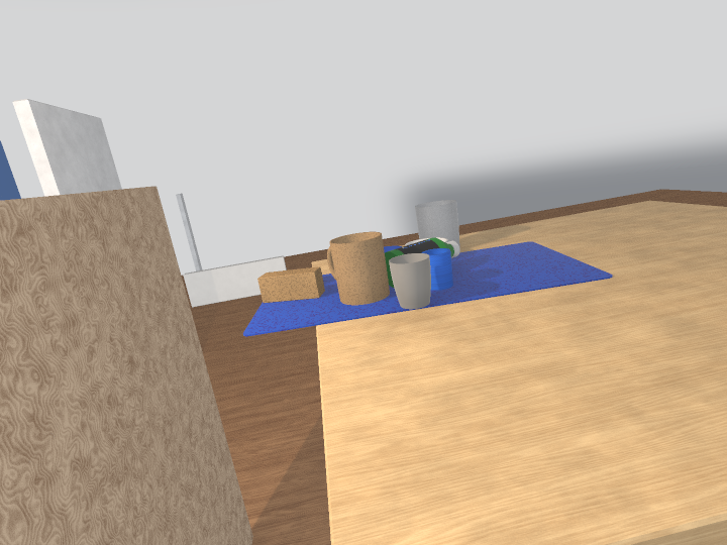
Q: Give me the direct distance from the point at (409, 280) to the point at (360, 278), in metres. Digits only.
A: 0.089
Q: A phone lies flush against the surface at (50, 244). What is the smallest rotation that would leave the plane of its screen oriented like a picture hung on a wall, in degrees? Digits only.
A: 0
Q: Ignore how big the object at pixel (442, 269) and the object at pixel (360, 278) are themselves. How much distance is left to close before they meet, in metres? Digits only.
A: 0.058
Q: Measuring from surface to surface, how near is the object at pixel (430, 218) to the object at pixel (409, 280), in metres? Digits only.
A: 0.254
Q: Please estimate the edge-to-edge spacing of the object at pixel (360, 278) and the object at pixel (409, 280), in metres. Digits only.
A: 0.032
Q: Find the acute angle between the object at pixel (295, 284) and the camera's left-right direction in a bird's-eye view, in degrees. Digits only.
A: 11
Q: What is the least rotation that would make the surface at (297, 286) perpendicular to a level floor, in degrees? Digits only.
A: 0
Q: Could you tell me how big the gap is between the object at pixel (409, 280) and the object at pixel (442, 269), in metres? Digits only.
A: 0.030
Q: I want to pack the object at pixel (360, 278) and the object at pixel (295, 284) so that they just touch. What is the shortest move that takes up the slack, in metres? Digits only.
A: 0.017
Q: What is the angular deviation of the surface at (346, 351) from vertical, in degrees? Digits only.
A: 90
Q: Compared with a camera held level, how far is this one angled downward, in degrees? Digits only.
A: 14
